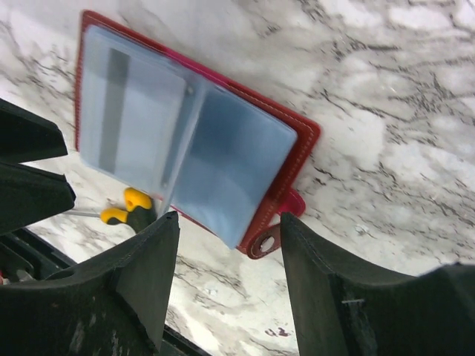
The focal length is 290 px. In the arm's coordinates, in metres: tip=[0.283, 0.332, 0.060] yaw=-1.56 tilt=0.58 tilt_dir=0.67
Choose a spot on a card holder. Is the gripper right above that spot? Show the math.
Card holder: pixel (300, 148)
Where the gripper would land: (249, 193)
Offset right in the picture: about 0.028 m
Offset up in the picture: about 0.029 m
Picture right, in the arm's axes = (cos(yaw), sin(yaw)) = (cos(-1.56), sin(-1.56)) = (0.011, -1.000)
Picture up, in the arm's axes = (-sin(yaw), cos(yaw)) = (1.000, 0.011)
Move = offset right * picture right + offset up * picture up = 0.028 * (0.011, -1.000) + 0.029 * (1.000, 0.011) = (0.029, -0.028) m
Target = tip + move = (0.283, 0.332) + (0.029, -0.028) = (0.312, 0.304) m
Distance to move = sqrt(0.029^2 + (-0.028)^2) = 0.040 m
Lined up (within 0.02 m)? 0.040 >= 0.02, so no
